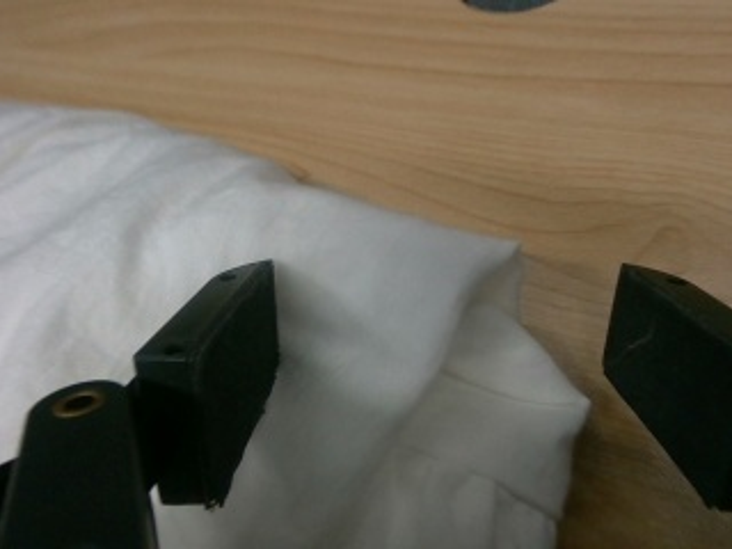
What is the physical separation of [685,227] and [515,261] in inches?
1.69

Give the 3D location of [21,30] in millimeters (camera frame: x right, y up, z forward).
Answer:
(-171, 122, 256)

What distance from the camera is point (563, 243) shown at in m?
0.126

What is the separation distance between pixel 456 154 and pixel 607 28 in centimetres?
6.5

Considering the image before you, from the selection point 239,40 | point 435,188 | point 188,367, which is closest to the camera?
point 188,367

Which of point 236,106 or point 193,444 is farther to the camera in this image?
point 236,106

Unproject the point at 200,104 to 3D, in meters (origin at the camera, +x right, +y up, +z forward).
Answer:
(-0.063, 0.065, 0.192)

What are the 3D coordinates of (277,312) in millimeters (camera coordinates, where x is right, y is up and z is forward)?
(-20, -8, 113)

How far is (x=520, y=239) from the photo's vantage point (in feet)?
0.427

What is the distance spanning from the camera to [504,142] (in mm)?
145

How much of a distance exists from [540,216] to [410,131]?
5.1 centimetres

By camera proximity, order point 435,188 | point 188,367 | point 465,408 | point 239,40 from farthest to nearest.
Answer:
point 239,40 → point 435,188 → point 465,408 → point 188,367

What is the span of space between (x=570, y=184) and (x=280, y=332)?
86mm

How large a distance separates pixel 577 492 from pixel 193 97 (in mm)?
185

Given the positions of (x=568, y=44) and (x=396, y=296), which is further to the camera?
(x=568, y=44)

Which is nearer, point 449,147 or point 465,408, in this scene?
point 465,408

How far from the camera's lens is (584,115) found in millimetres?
141

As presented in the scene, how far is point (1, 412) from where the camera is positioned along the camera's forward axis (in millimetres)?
131

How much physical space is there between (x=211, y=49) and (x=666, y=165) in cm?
17.5

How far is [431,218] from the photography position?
0.460 feet

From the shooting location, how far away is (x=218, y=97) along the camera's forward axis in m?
0.191

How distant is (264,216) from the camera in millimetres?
124

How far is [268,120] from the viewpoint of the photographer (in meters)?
0.178
